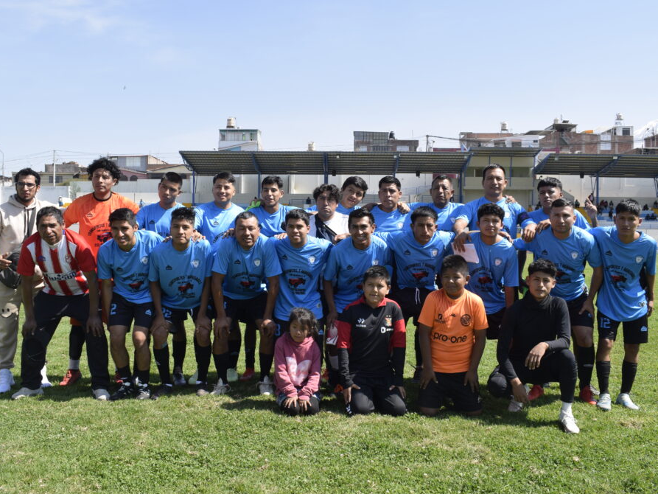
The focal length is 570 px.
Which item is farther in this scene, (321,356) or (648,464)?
(321,356)

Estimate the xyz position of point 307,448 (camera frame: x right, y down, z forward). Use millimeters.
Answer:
(-151, 1422, 3992)

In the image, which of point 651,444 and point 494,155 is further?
point 494,155

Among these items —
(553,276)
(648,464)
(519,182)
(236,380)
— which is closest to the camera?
(648,464)

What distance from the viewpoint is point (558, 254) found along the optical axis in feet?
17.7

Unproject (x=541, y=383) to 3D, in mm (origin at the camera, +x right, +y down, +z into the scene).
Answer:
(1886, 1205, 5071)

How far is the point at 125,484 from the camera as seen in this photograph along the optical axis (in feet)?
11.2

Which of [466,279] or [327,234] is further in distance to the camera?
[327,234]

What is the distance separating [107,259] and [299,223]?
72.3 inches

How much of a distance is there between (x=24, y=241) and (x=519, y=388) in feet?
15.5

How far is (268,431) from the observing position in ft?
14.1

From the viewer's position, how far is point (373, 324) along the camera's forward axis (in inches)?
200

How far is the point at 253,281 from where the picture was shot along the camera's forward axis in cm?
561

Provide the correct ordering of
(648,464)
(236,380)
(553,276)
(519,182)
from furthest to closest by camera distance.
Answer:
1. (519,182)
2. (236,380)
3. (553,276)
4. (648,464)

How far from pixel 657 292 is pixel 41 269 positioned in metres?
12.7

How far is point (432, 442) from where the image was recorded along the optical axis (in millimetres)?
4142

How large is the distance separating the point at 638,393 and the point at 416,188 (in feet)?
135

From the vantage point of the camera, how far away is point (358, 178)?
20.6 ft

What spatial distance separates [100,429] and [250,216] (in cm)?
227

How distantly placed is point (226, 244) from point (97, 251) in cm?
131

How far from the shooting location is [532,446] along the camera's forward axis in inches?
161

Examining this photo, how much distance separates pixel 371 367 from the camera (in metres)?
5.06

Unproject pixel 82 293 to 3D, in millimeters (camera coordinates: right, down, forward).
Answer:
(-2435, 455, 5535)
